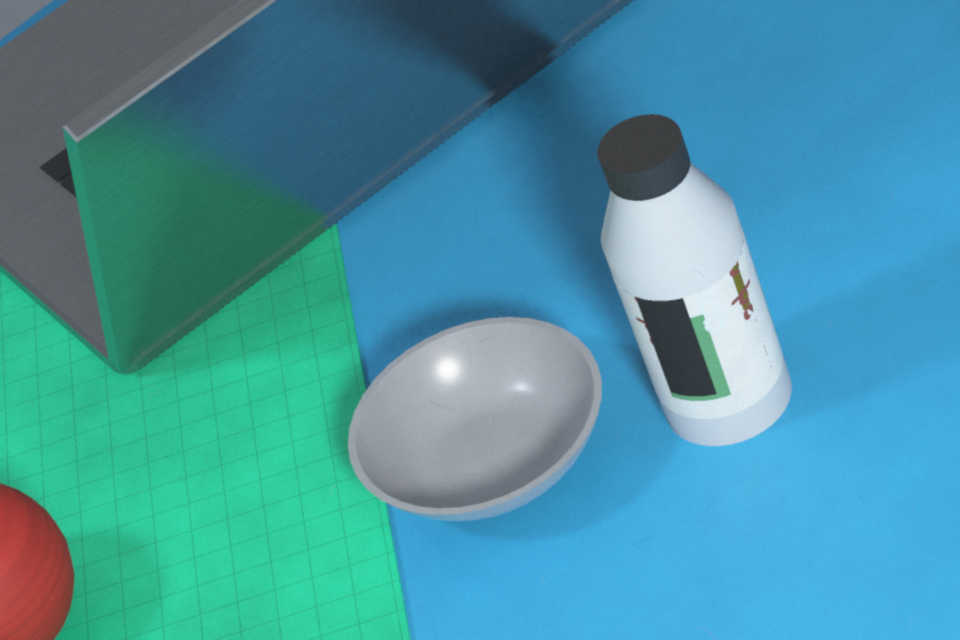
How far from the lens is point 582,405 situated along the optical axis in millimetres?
1079

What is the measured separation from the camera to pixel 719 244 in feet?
3.297

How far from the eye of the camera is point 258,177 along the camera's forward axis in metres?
1.119

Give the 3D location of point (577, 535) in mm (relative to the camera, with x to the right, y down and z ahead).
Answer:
(36, 79, 1053)

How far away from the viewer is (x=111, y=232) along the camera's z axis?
106.0cm

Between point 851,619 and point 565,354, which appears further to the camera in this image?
point 565,354

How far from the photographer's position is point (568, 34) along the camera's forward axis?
4.077 ft

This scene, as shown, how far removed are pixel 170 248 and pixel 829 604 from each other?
0.968ft

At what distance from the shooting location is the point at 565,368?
1.092 meters

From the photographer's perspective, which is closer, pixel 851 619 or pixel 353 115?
pixel 851 619

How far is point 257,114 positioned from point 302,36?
4.2 cm

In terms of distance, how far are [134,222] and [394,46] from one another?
0.126 metres

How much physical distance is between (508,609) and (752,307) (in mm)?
140

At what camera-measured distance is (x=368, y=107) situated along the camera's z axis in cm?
114.4

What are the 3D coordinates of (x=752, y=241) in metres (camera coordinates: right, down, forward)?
(0.107, -0.031, 1.136)

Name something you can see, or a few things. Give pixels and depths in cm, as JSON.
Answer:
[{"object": "bowl", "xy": [476, 419], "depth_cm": 110.6}]

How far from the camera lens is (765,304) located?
104.6 centimetres

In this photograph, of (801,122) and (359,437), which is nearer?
(359,437)
